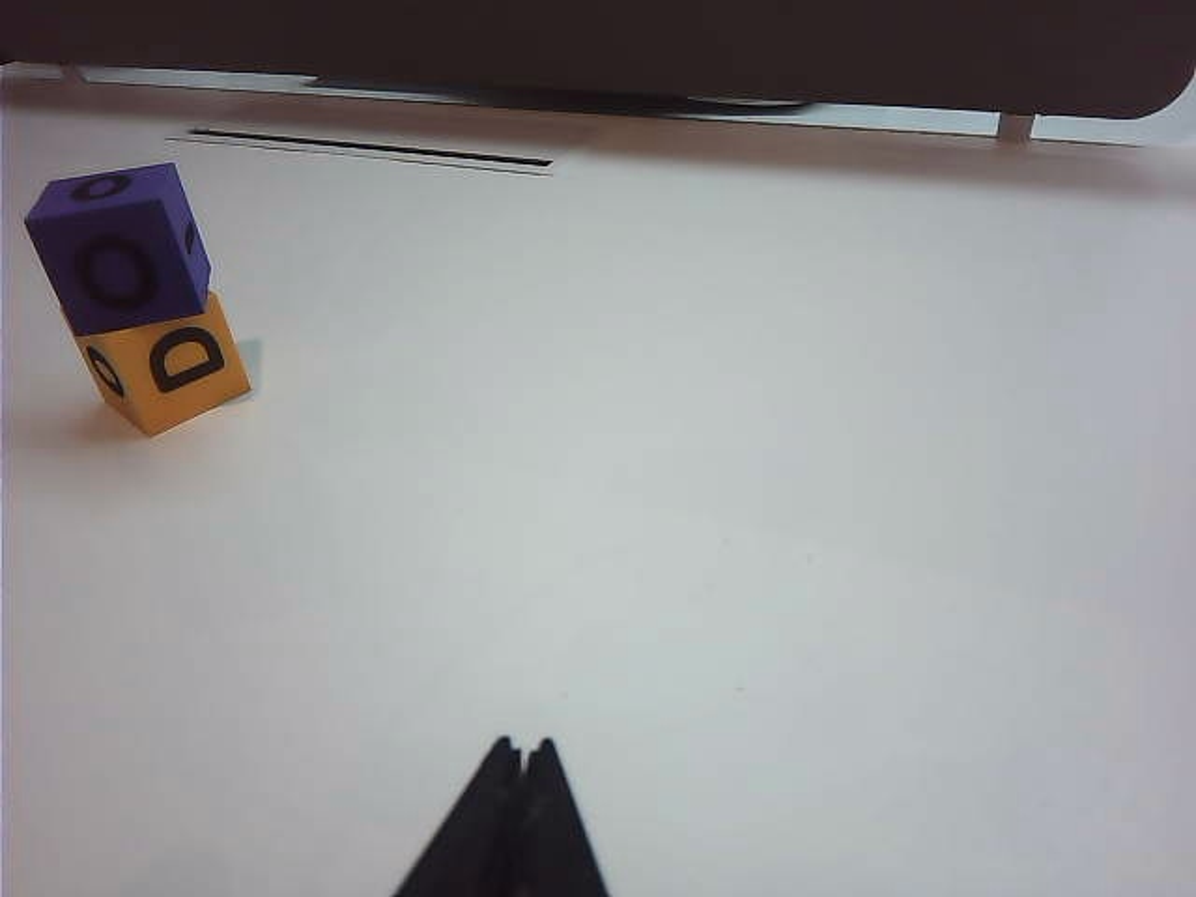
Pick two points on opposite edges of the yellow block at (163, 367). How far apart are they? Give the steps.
Physical size ≈ 6.4 cm
Edge pixels: (100, 392), (233, 342)
Apparent size = sqrt((233 - 100)^2 + (392 - 342)^2) = 142 px
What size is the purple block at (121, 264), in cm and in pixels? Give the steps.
Physical size ≈ 6.4 cm
Edge pixels: (104, 175), (133, 325)
Apparent size = sqrt((133 - 104)^2 + (325 - 175)^2) = 153 px
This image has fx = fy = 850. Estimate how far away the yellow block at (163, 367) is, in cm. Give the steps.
Depth = focal length * physical size / apparent size = 850 * 6.4 / 142 = 38.3 cm
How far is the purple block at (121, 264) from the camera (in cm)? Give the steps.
Depth = focal length * physical size / apparent size = 850 * 6.4 / 153 = 35.6 cm
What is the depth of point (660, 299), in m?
0.457
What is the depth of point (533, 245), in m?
0.526
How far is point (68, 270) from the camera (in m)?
0.334
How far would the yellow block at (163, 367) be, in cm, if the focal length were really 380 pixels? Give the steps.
Depth = focal length * physical size / apparent size = 380 * 6.4 / 142 = 17.1 cm
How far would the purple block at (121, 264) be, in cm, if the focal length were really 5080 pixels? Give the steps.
Depth = focal length * physical size / apparent size = 5080 * 6.4 / 153 = 212.5 cm
